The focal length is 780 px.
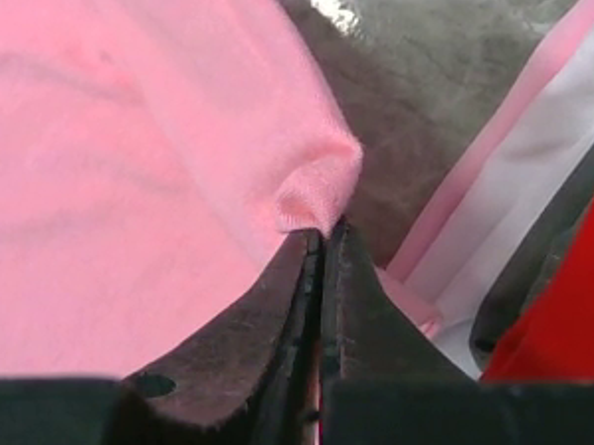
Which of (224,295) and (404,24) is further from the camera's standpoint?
(224,295)

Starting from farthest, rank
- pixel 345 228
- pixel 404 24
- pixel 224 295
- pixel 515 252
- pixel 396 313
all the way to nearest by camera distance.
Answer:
pixel 224 295 > pixel 404 24 > pixel 515 252 > pixel 345 228 > pixel 396 313

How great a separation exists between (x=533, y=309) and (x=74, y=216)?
168 mm

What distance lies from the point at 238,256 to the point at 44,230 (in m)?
0.070

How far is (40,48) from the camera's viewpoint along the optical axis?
0.888 ft

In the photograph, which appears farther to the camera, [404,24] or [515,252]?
[404,24]

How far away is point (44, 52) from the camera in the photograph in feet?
0.887

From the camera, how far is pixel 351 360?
0.084m

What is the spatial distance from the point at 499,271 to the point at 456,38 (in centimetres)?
7.9

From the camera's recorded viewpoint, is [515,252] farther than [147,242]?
No

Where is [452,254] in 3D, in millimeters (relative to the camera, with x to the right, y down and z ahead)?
(44, 9, 219)

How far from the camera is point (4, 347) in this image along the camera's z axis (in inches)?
11.13

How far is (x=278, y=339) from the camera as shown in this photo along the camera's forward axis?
9.2 centimetres

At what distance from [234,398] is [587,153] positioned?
0.152 m

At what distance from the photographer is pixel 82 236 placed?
0.273 metres

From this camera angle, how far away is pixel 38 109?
0.273m

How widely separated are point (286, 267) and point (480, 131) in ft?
0.455

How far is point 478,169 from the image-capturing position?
22.3cm

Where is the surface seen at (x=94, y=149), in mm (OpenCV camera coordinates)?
(-69, -25, 269)

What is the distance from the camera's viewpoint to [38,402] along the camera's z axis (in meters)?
0.035

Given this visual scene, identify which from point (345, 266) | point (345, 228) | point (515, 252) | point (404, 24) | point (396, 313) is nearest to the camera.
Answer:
point (396, 313)

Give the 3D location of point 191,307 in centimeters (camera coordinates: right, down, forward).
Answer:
(-3.5, 2.8, 26.6)

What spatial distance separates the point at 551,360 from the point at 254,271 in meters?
0.123
